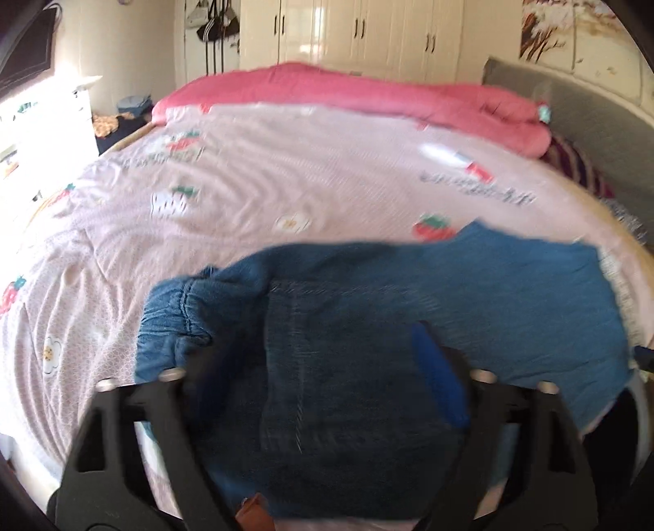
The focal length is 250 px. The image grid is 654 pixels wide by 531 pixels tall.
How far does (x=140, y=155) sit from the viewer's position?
0.383 meters

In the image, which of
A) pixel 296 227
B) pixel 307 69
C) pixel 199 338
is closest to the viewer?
pixel 199 338

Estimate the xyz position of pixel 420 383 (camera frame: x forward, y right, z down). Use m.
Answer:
(0.110, 0.047, 0.062)

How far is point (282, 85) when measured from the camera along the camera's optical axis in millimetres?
597

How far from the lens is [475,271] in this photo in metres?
0.181

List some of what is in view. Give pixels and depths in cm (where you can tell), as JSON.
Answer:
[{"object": "grey headboard", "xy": [592, 122]}, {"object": "rolled pink duvet", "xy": [368, 94], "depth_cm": 59.0}, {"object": "pink patterned bedsheet", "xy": [286, 184], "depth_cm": 29.6}]

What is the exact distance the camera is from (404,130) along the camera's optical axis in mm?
515

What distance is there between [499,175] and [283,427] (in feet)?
1.799

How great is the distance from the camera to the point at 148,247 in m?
0.197

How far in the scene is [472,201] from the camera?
1.020ft

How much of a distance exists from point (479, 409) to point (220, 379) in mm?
85

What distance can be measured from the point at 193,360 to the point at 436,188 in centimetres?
35.0

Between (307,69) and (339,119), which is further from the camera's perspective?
(307,69)

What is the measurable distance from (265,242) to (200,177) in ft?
0.569

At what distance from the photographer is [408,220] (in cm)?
26.3

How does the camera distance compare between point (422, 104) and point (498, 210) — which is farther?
point (422, 104)

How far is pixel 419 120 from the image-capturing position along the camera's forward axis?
61.6cm

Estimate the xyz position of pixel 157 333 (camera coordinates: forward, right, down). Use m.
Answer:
(0.093, -0.077, 0.033)
